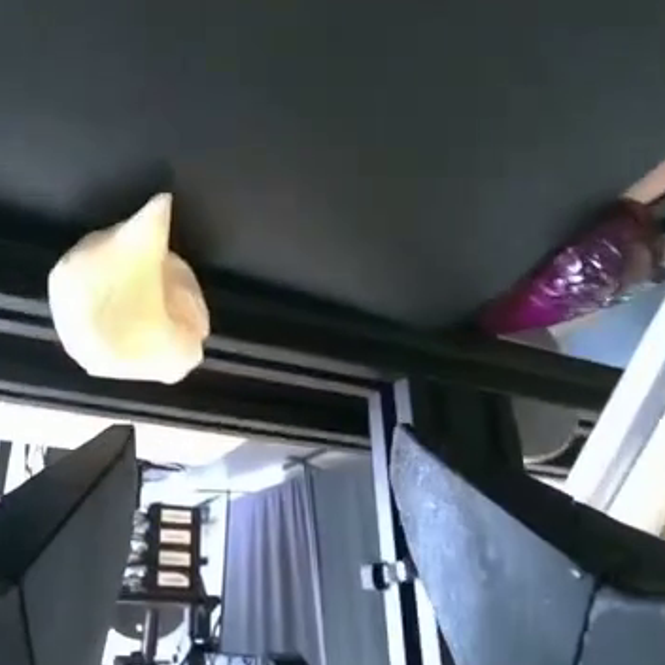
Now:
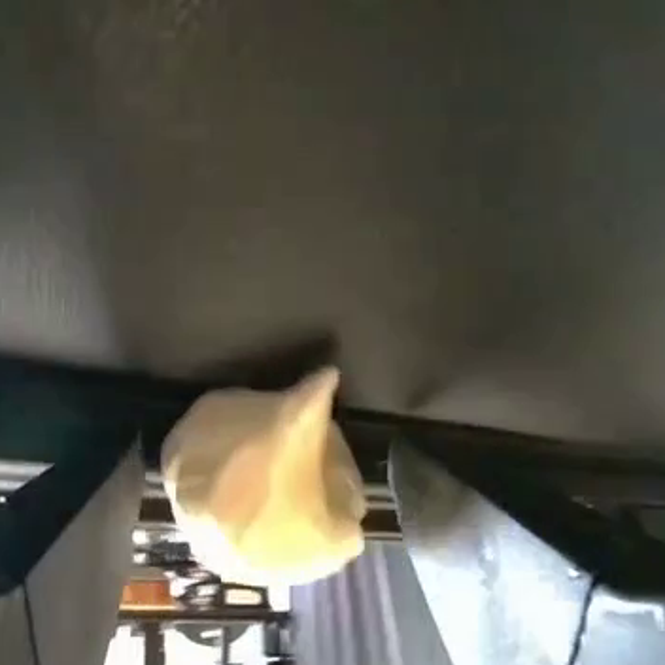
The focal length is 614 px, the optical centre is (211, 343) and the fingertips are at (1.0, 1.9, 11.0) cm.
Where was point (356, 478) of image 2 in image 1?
[200, 306]
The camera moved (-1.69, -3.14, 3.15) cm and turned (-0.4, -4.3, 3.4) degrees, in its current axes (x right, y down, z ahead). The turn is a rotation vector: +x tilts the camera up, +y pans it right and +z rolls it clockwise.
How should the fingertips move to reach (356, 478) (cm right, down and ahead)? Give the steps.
Match in image 1: (200, 306)
Lens distortion: small
Corrected for the turn = (200, 306) rotated by (0.4, 4.3, -3.4) degrees = (244, 301)
Shift in y = 301 - 478 = -177 px
Pixels from centre = 301 - 343 = -42 px
Depth = (focal length * move down - pixels from centre * move ahead) / shift = (614 * (-3.14) - (-42) * 3.15) / (-177) = (-1927.96 - (-132.3)) / (-177) = -1795.66 / (-177) = 10.1 cm
Right of the camera = (x - centre x) * depth / focal length = (356 - 211) * 10.1 / 614 = 2.4 cm
Down from the camera = (y - centre y) * depth / focal length = (478 - 343) * 10.1 / 614 = 2.2 cm
Offset = (right, down, depth) - fingertips = (2.4, 2.2, 10.1) - (1.0, 1.9, 11.0) = (1.4, 0.3, -0.9) cm
If I closed now, would that point be between the fingertips? yes
